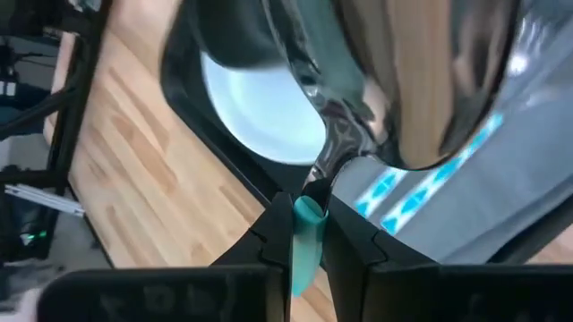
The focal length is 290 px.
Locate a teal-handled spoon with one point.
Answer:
[421,81]

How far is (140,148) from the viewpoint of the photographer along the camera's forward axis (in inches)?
19.63

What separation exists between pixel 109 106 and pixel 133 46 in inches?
5.22

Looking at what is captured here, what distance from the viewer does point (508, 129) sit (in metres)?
0.199

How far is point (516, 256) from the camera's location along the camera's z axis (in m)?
0.193

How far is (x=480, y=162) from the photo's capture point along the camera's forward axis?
0.210 meters

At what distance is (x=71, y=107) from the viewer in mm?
601

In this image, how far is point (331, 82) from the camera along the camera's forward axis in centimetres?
8.2

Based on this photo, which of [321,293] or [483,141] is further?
[321,293]

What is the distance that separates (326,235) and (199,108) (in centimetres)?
34.8

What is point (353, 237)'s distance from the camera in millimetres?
73

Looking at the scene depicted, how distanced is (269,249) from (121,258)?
60.2 cm

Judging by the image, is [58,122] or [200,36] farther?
[58,122]

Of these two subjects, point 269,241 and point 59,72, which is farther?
point 59,72

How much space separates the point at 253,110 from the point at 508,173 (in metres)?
0.245

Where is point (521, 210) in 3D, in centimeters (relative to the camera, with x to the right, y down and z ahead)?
(15.8, 3.4, 19.2)

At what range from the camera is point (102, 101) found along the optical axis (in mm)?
569

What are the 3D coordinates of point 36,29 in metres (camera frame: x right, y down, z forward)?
(-0.422, -0.220, 0.488)
